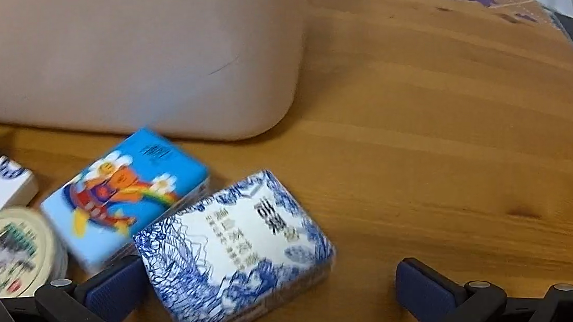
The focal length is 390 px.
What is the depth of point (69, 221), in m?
0.142
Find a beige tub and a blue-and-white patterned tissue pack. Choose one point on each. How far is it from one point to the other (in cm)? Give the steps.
Beige tub: at (112, 13), depth: about 13.1 cm
Blue-and-white patterned tissue pack: at (235, 253), depth: about 13.6 cm
Difference in the image plane: about 10.2 cm
Depth difference = 13.6 - 13.1 = 0.5 cm
Straight-line distance = sqrt(difference in the image plane^2 + depth difference^2) = sqrt(10.2^2 + 0.5^2) = 10.2 cm
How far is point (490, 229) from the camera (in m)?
0.171
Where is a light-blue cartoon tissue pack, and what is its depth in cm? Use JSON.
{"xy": [128, 197], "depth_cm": 15.1}
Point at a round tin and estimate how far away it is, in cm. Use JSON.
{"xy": [10, 250], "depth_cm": 13.1}
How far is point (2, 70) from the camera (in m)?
0.158
